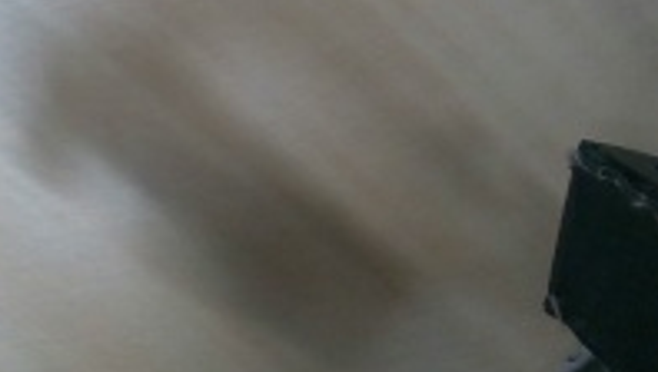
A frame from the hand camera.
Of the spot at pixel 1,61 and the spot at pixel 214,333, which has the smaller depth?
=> the spot at pixel 1,61
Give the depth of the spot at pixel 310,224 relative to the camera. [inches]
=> 4.8 inches
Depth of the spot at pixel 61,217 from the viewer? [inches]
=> 4.6 inches
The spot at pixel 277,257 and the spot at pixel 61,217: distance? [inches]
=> 1.5 inches
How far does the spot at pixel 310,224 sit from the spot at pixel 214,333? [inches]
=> 1.1 inches
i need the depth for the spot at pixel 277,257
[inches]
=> 4.9 inches
